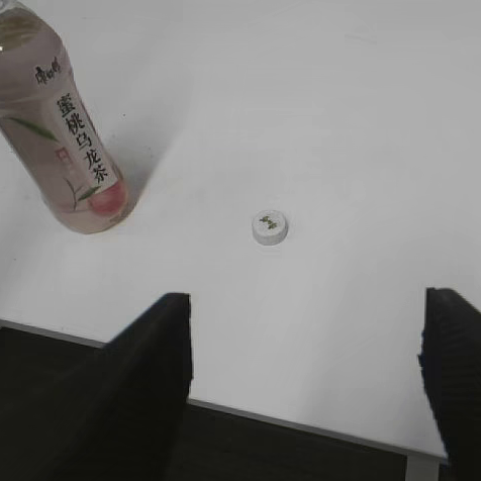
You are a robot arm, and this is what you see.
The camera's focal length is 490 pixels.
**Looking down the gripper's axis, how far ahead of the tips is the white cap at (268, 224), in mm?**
283 millimeters

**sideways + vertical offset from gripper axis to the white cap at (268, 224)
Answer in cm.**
Left by 3.0 centimeters / down by 10.1 centimeters

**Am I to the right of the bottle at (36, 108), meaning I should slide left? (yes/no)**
Yes

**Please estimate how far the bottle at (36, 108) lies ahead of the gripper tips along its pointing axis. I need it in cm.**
24.5 centimeters

